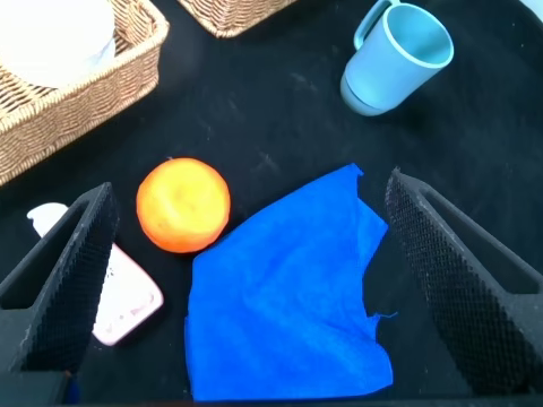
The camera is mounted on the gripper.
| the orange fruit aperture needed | 69 millimetres |
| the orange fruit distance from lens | 270 millimetres |
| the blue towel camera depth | 268 millimetres |
